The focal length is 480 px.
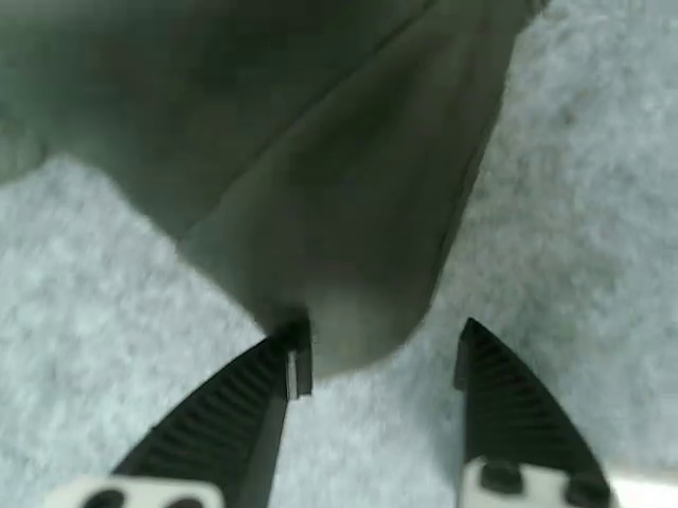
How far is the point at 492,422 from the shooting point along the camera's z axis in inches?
3.58

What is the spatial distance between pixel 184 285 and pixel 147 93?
0.060m

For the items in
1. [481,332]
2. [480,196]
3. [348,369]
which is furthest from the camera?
[348,369]

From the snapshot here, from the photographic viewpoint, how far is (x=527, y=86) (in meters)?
0.135

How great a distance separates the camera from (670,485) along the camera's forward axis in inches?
6.65

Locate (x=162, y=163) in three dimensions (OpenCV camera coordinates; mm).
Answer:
(-50, -26, 136)

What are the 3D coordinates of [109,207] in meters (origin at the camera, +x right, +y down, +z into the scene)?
(-0.070, -0.015, 0.148)

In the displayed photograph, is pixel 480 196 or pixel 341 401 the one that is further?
pixel 341 401

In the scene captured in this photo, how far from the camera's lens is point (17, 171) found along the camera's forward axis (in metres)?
0.144

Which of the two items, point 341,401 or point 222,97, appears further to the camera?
point 341,401

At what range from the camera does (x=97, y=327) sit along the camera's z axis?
163 mm

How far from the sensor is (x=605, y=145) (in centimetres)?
14.0

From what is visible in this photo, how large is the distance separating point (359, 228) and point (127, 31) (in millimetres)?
79

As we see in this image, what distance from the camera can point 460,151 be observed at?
0.436ft

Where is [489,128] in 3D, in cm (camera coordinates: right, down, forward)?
(4.3, -3.6, 13.6)

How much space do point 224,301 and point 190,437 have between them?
73 millimetres

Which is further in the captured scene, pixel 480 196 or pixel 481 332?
pixel 480 196

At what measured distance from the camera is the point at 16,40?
0.399ft

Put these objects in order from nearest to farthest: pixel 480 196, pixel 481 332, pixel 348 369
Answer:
1. pixel 481 332
2. pixel 480 196
3. pixel 348 369

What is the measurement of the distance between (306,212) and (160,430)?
0.236 ft

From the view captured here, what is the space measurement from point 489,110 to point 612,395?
0.111 meters

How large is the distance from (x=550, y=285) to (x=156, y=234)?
12.8 centimetres

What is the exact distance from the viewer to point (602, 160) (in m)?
0.142
